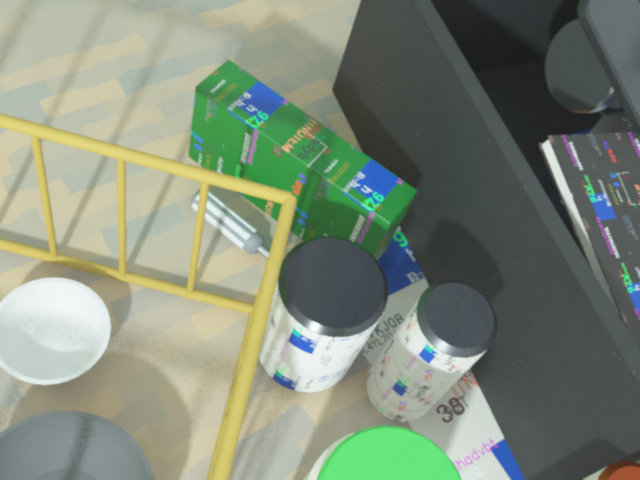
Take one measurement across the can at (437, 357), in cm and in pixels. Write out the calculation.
Real size ≈ 5.1 cm
Endpoints: (397, 329), (462, 374)
Size in pixels = √((462 - 397)² + (374 - 329)²) = 79 px
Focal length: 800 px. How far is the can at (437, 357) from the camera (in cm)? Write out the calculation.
Distance from the camera = focal length × real size / size in pixels = 800 × 5.1 / 79 = 51.6 cm
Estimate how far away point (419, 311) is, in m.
0.49
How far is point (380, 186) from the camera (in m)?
0.59
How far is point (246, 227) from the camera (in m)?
0.63
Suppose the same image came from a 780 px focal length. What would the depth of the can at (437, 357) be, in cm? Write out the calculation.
Distance from the camera = focal length × real size / size in pixels = 780 × 5.1 / 79 = 50.4 cm
